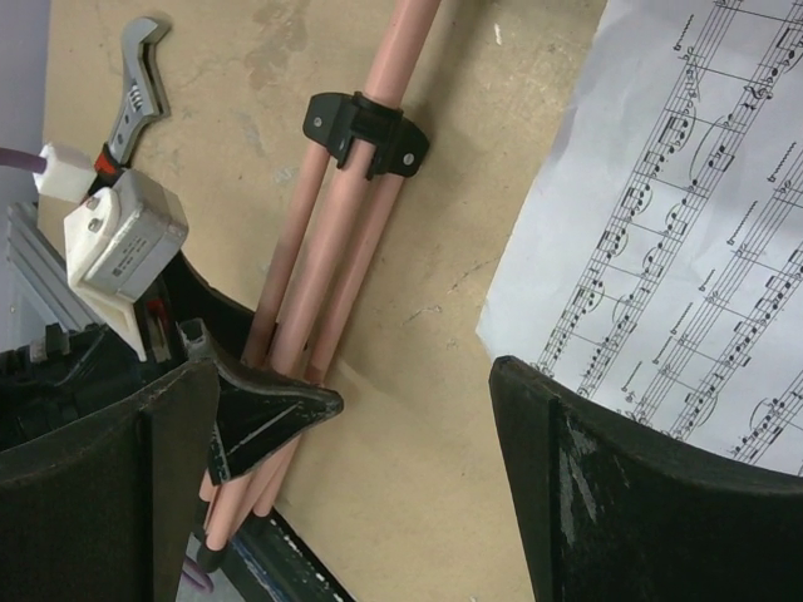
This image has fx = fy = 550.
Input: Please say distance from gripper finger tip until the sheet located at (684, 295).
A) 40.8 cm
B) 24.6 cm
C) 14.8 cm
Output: C)
